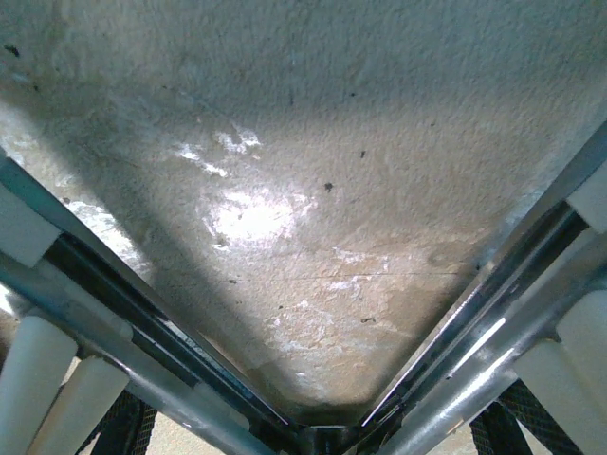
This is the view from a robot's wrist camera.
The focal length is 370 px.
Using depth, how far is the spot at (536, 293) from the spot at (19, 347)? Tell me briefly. Best guess: 8.8 cm.
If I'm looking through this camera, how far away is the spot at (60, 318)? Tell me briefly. About 6.3 cm from the camera.
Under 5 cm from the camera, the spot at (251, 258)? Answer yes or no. no
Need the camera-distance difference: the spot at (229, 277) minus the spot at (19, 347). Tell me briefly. The spot at (229, 277) is 2.1 cm farther back.
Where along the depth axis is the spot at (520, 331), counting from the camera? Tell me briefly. The spot at (520, 331) sits about 6.6 cm away.
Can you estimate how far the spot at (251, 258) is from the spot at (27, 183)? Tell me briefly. Around 4.1 cm.
